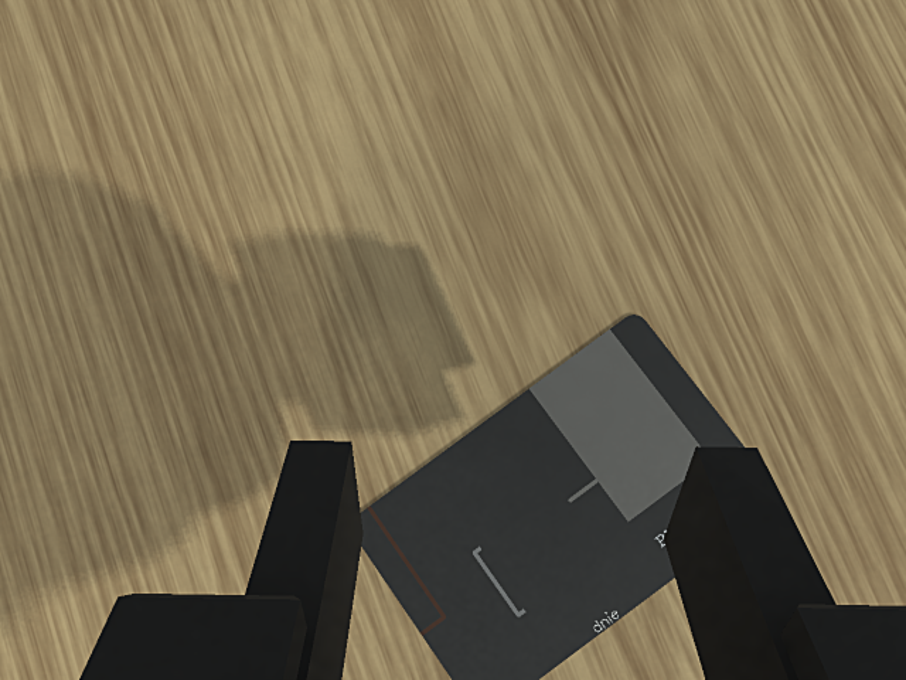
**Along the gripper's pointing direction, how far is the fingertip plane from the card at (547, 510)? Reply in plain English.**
Depth-wise, along the approach, the card at (547, 510) lies in front of the fingers by 0.030 m.

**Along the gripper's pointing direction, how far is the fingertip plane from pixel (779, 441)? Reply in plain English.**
Depth-wise, along the approach, pixel (779, 441) lies in front of the fingers by 0.041 m.

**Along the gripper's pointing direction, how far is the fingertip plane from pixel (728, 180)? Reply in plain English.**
Depth-wise, along the approach, pixel (728, 180) lies in front of the fingers by 0.084 m.

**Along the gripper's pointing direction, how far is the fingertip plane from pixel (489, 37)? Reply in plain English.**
Depth-wise, along the approach, pixel (489, 37) lies in front of the fingers by 0.113 m.

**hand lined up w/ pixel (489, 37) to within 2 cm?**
No.

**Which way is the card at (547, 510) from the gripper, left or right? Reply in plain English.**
To grasp the card at (547, 510), the jaws have to slide right.

